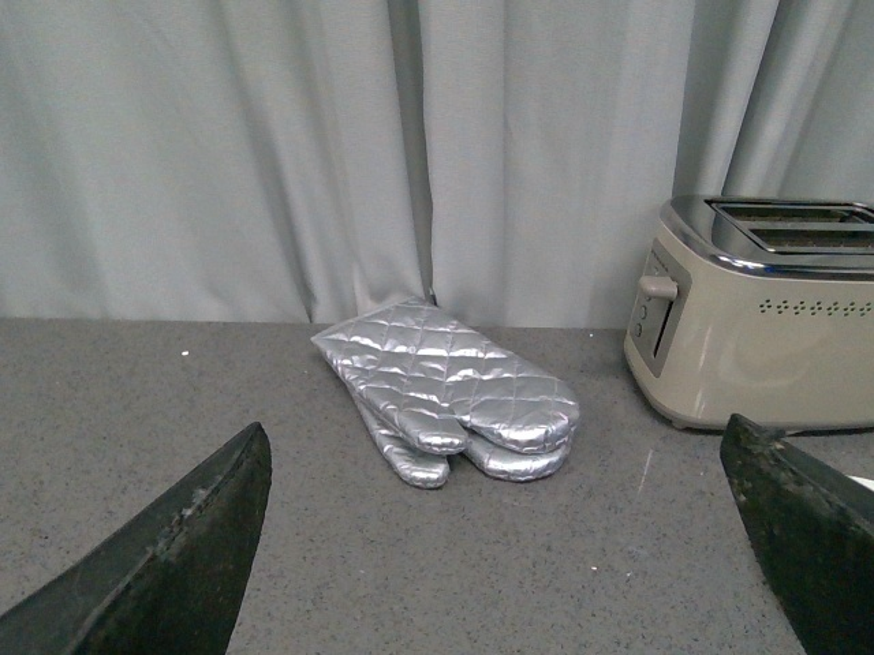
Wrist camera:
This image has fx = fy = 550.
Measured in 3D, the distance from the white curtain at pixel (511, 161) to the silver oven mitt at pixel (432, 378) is 10 inches.
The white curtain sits 23 inches from the camera.
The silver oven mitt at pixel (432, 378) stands 2 inches high.
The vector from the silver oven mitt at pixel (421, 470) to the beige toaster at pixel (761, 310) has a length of 12 inches.
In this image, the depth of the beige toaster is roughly 17 inches.
